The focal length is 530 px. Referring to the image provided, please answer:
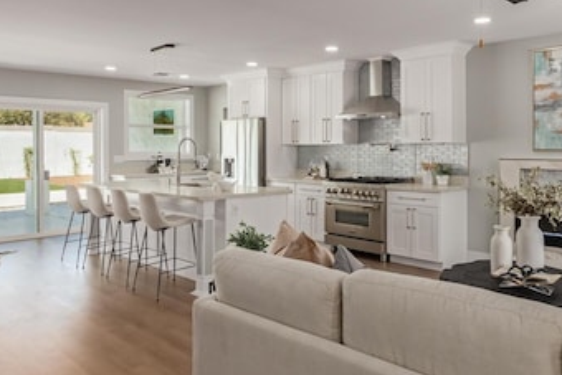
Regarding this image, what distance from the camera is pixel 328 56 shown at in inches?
261

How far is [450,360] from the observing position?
1.74 meters

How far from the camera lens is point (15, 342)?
3880mm

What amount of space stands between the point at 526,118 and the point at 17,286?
5.35 metres

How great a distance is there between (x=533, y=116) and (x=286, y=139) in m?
3.57

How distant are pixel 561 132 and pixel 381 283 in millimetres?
4125

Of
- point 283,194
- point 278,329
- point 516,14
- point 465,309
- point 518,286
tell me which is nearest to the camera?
point 465,309

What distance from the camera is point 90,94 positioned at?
327 inches

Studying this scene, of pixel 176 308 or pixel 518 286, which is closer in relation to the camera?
pixel 518 286

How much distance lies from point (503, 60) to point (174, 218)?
3.86 meters

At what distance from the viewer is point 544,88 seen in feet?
17.3

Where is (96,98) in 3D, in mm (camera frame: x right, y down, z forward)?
(-2845, -1407, 8361)

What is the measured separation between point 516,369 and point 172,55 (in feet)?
18.6

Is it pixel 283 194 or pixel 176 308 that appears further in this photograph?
pixel 283 194

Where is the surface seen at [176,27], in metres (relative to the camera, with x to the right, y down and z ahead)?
(-0.97, -1.50, 4.90)

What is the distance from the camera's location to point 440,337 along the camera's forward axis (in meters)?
1.76

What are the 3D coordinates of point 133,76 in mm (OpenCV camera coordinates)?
(-2320, -1765, 8428)

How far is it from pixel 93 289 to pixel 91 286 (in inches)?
5.3

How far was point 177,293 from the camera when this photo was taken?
5.07 meters

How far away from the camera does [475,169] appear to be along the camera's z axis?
599 cm

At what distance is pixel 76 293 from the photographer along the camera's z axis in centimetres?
509

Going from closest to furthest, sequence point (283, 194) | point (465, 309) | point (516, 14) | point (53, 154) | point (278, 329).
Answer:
1. point (465, 309)
2. point (278, 329)
3. point (516, 14)
4. point (283, 194)
5. point (53, 154)
